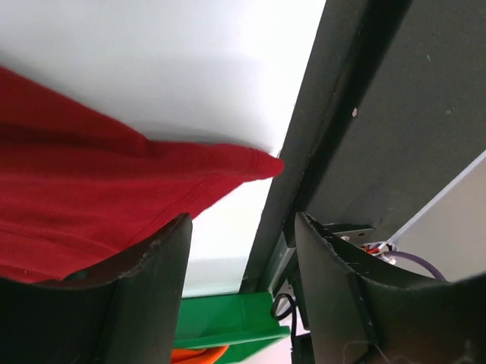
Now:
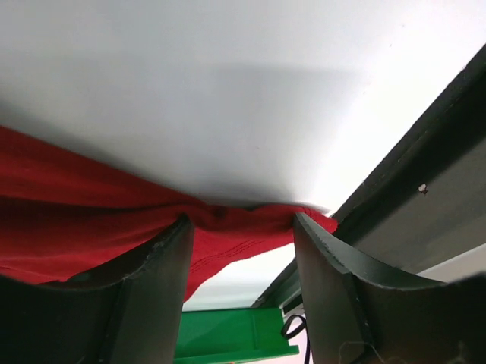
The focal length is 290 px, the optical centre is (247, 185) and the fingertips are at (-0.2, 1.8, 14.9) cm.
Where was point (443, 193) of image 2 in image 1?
[377, 119]
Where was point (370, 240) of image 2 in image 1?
[328, 186]
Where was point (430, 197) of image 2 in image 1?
[366, 125]
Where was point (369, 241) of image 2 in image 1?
[327, 188]
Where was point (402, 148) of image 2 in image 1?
[325, 76]
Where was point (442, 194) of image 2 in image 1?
[376, 120]
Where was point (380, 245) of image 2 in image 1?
[340, 194]
